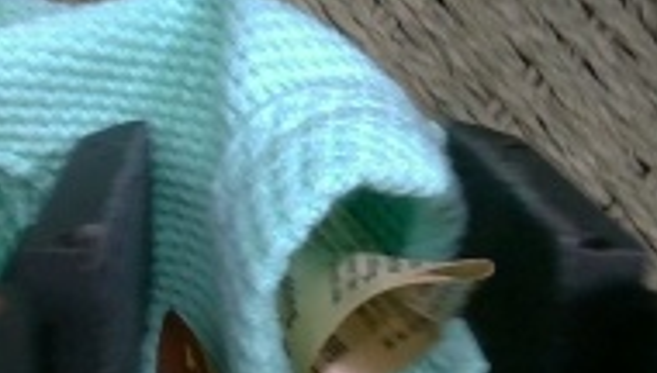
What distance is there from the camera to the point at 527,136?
0.467 ft

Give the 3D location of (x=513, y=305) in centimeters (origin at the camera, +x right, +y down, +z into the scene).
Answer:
(1.9, 1.2, 8.3)

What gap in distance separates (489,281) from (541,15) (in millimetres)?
73

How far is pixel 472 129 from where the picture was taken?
3.94 inches

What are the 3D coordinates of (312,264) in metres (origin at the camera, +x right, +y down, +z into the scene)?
(-0.002, 0.009, 0.090)

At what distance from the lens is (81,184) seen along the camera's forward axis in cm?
8.1

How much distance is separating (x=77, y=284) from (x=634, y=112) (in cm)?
11.3

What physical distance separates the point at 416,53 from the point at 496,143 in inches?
1.87

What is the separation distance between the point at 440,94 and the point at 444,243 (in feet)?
0.17

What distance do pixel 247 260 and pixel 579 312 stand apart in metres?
0.03

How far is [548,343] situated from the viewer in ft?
0.25

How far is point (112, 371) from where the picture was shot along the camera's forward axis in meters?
0.07

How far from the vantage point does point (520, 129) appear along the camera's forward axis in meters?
0.14

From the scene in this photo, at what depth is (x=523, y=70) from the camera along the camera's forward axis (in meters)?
0.14

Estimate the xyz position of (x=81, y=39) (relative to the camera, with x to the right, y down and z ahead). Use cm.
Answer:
(-3.1, -1.8, 9.0)

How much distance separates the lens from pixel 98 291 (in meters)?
0.07

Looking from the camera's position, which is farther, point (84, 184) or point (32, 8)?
point (32, 8)

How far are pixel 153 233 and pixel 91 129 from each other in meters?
0.02

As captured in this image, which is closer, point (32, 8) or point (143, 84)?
point (143, 84)

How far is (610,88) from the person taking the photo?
0.14m
